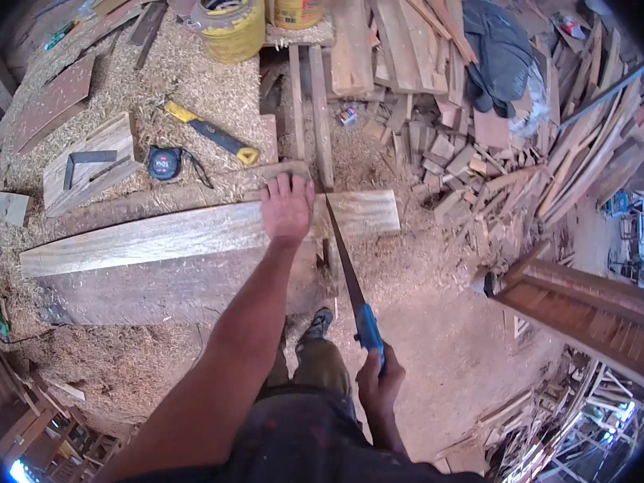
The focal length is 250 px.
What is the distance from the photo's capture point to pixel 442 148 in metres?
0.917

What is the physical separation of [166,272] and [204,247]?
0.139 metres

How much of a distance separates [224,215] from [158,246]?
0.182m

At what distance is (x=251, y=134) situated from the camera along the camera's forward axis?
528mm

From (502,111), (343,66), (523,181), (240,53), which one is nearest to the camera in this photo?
(240,53)

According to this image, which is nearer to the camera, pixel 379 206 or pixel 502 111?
pixel 379 206

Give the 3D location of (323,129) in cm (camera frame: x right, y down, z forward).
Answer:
(0.6, -27.9, 57.3)

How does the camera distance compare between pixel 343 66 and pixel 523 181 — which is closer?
pixel 343 66

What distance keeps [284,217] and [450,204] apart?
86.5cm

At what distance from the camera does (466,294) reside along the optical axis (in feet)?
4.842

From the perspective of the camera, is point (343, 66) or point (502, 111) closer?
point (343, 66)

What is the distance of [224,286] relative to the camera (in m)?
0.553

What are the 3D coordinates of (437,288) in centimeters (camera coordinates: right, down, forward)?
(72.0, 28.7, 140.2)

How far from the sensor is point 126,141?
1.299 ft

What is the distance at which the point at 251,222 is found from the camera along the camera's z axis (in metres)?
0.514

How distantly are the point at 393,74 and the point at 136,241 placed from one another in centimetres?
80.5

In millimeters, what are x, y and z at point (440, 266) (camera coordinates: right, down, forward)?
(634, 129, 1210)

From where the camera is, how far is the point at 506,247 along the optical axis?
1363 mm

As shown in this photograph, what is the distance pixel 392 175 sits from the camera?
1.021 m

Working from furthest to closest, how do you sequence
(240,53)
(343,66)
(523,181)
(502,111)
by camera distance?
(523,181) > (502,111) > (343,66) > (240,53)

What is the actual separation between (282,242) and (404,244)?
76.0cm

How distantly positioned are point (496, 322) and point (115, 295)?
2294 mm

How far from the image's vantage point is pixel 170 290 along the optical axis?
521 mm
